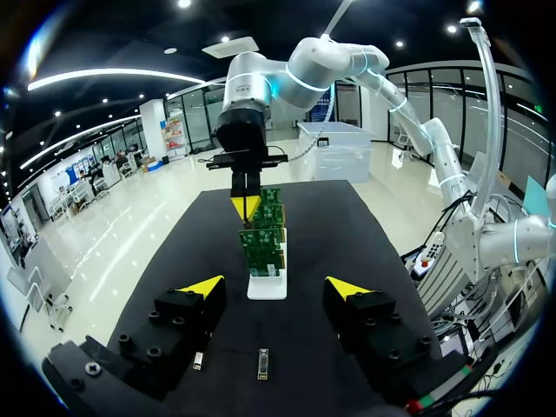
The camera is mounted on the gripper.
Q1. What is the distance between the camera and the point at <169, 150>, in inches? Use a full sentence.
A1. The range from the camera to the point at <169, 150> is 197.0 in.

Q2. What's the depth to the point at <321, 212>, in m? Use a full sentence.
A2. The distance between the lens and the point at <321, 212> is 0.591 m.

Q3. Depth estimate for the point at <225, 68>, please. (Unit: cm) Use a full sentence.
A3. From where the picture was taken, the point at <225, 68> is about 381.3 cm away.

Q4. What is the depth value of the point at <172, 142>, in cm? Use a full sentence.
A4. From where the picture was taken, the point at <172, 142> is about 490.1 cm away.

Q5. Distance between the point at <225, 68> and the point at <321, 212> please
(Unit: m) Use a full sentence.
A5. From the point at <225, 68> to the point at <321, 212> it is 5.431 m.

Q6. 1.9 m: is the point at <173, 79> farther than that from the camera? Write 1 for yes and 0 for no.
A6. 1

